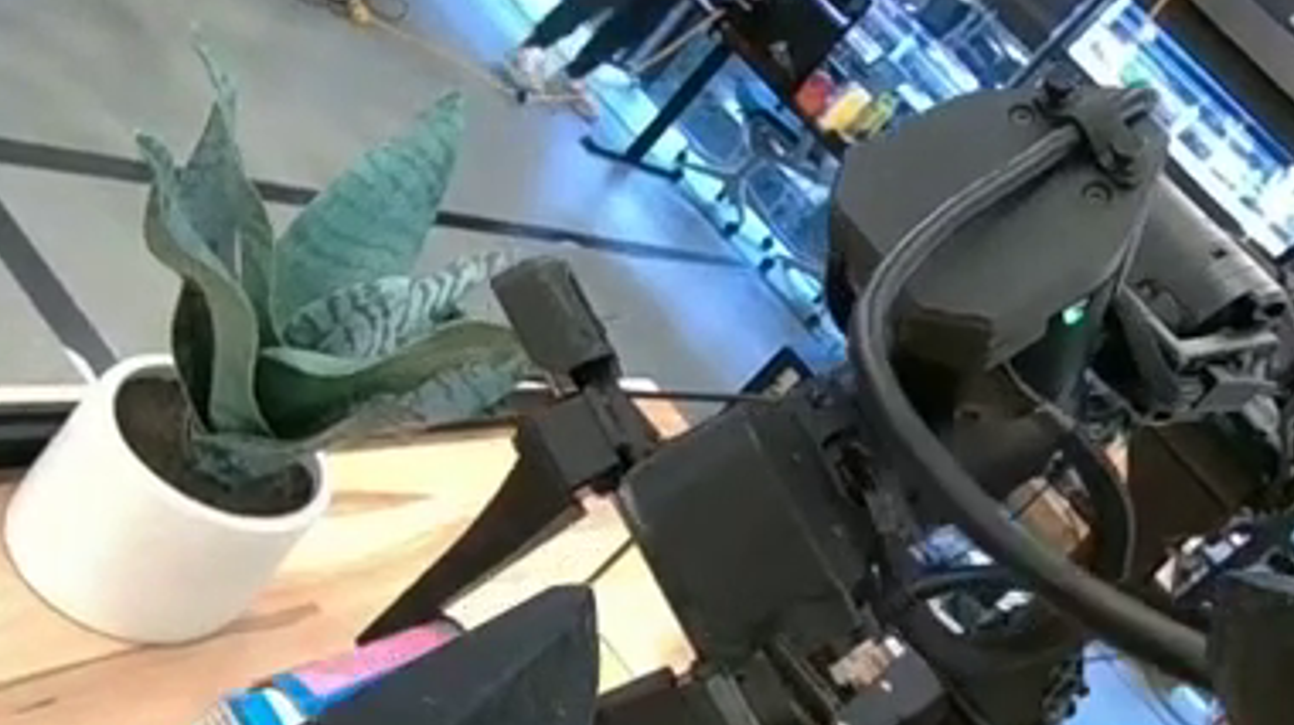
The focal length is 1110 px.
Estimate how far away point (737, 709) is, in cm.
28.8
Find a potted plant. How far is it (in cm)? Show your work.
Location: (158, 542)
Opposite edges: (197, 633), (368, 156)
Span in the image = √((368 - 197)² + (633 - 156)²) = 507 px
Real span ≈ 20.9 cm
Distance = focal length × real span / span in the image = 1110 × 20.9 / 507 = 45.8 cm
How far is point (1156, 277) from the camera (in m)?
0.315
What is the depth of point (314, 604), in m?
0.528
